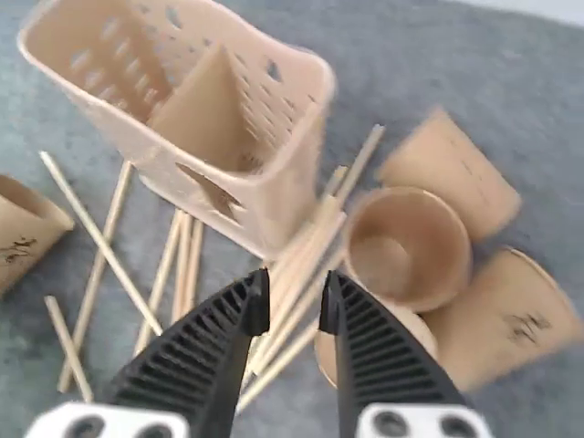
The camera's distance to the surface at (175, 184) comes out to 27.5 centimeters.
In this image, the depth of the surface at (376, 328) is roughly 10.8 centimeters.
From the viewpoint of this photo, the surface at (110, 197) is 35.2 centimeters away.
The 3D distance between the surface at (46, 334) and the surface at (99, 286) comes to 5.2 centimeters.
From the viewpoint of this photo, the surface at (99, 286) is 33.1 centimeters away.
The real-world distance between the surface at (376, 328) and the surface at (351, 344) is approximately 1.1 centimeters.
Seen from the camera, the surface at (89, 338) lies at a depth of 32.0 centimeters.
